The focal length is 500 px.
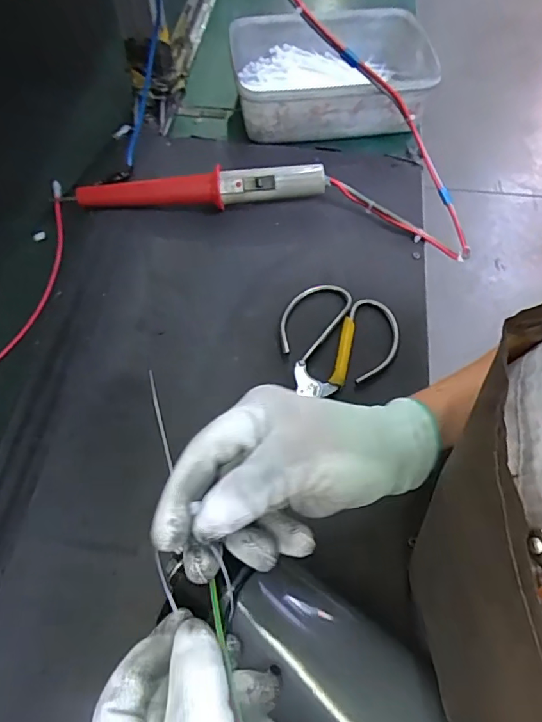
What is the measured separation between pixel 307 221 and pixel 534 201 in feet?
4.385

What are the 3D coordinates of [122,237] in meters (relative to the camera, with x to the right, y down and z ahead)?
(-0.151, -0.126, 0.505)

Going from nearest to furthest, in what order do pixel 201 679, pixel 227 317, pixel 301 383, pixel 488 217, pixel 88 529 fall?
pixel 201 679
pixel 88 529
pixel 301 383
pixel 227 317
pixel 488 217

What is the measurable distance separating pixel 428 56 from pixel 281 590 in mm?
557

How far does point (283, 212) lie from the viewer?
51.2 centimetres

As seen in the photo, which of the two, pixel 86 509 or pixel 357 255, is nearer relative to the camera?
pixel 86 509

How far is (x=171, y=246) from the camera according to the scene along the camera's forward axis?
503 mm

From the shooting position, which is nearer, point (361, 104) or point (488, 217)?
point (361, 104)

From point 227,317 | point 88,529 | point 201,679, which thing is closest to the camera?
point 201,679

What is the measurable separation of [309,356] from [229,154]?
0.958ft

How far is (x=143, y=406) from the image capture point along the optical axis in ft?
1.359

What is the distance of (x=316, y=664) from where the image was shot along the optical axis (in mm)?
274

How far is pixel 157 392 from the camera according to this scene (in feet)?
1.387

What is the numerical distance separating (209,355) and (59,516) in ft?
0.566

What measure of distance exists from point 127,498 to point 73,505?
0.126ft

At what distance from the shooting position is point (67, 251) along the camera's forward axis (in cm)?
49.0

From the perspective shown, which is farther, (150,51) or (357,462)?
(150,51)

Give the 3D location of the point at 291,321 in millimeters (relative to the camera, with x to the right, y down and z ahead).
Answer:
(18, -35, 442)

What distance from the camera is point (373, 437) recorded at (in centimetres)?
26.9

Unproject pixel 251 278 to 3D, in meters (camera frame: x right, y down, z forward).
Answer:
(-0.019, -0.079, 0.477)

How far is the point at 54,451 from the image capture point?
39.0 centimetres

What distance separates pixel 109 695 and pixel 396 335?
1.089 ft

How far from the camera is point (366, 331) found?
440mm
